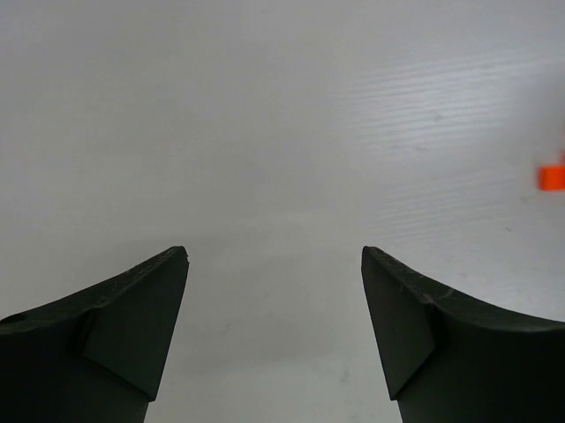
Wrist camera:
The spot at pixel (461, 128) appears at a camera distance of 229mm.
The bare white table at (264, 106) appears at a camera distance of 243mm.
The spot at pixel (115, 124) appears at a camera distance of 259mm.
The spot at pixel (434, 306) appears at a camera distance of 81mm.
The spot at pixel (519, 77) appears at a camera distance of 221mm.
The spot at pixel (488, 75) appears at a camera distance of 223mm.
